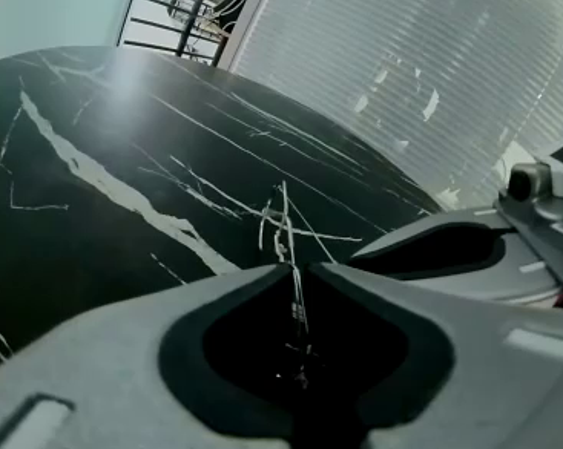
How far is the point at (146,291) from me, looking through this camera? The distance from the camera to the point at (146,291) is 0.117 metres.
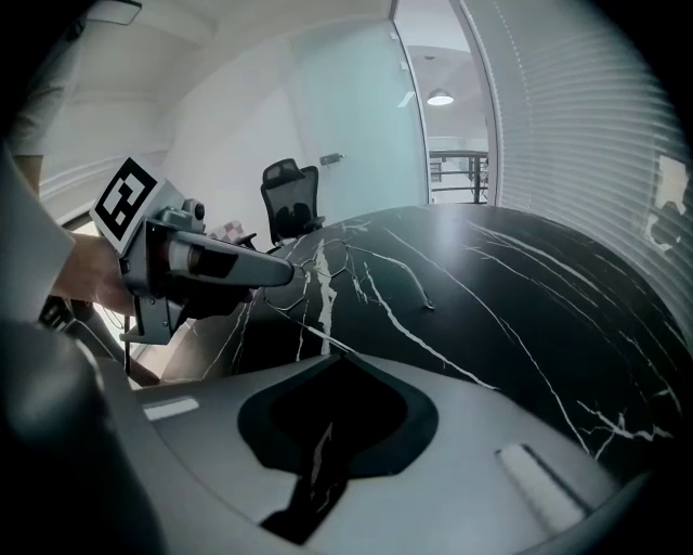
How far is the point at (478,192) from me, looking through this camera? The distance from the camera to the point at (478,192) is 1.474 metres.
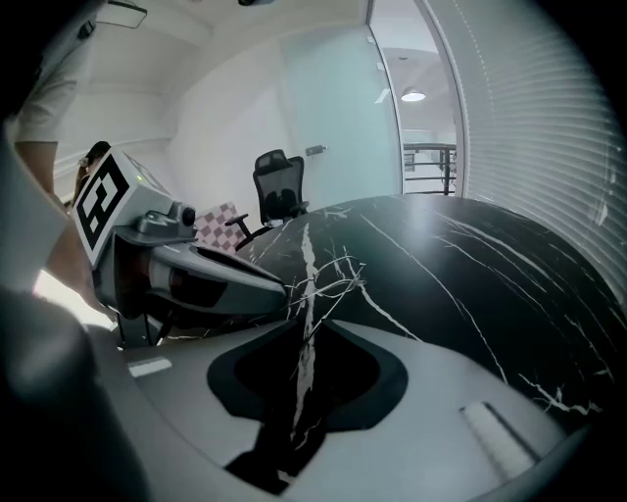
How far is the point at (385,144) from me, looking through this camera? The distance from the camera to the point at (385,144) is 1.157 metres.
